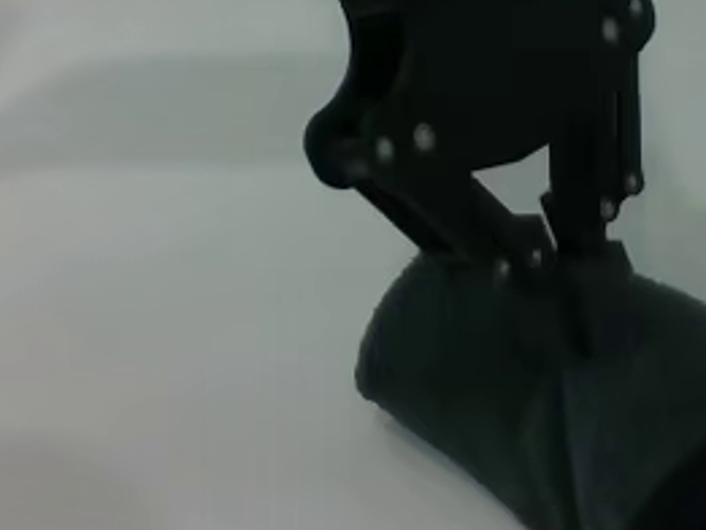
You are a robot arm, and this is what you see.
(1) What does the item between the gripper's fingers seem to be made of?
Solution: Soft fabric, it seems.
(2) Work out whether the spot at (198,104) or the spot at (691,401) is the more distant one.
Solution: spot at (198,104)
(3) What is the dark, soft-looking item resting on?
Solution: A pale, smooth surface.
(4) The spot at (666,423) and the spot at (285,36): which of them is farther from the lens?
Solution: spot at (285,36)
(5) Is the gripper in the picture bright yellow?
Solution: No, it's black.
(6) how much further is the spot at (182,409) than the rag at pixel (599,420) from the cam
(in inches) Digits only.
Solution: 3.2
